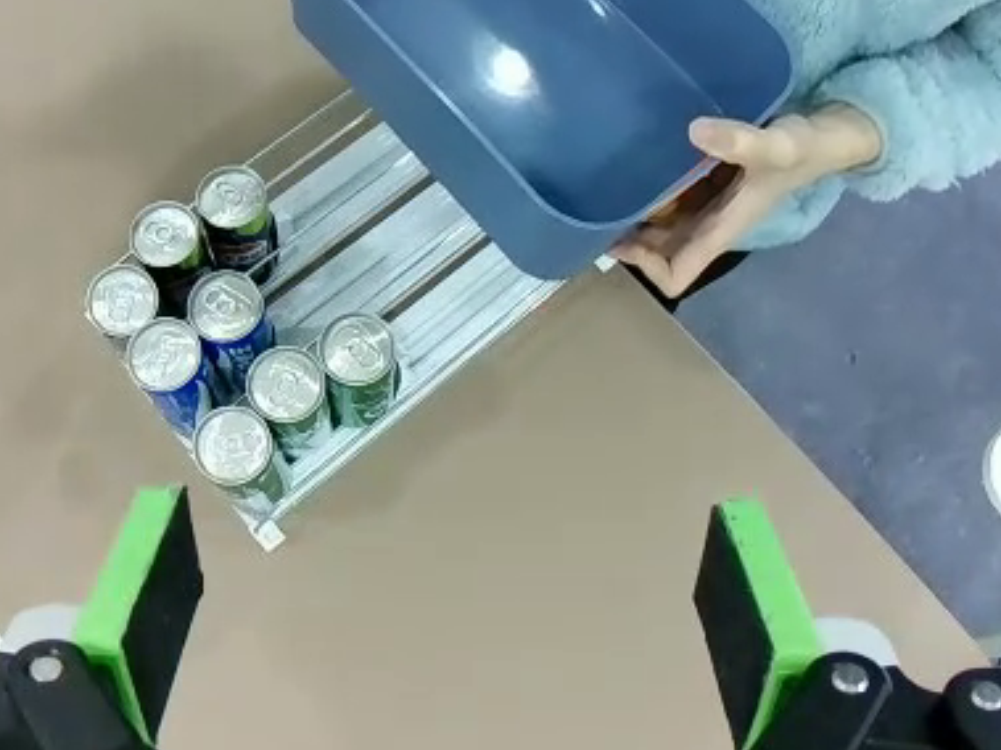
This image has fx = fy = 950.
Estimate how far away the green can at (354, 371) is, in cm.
62.9
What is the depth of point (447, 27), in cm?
64.0
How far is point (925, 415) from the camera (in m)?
1.720
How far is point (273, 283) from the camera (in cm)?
78.0
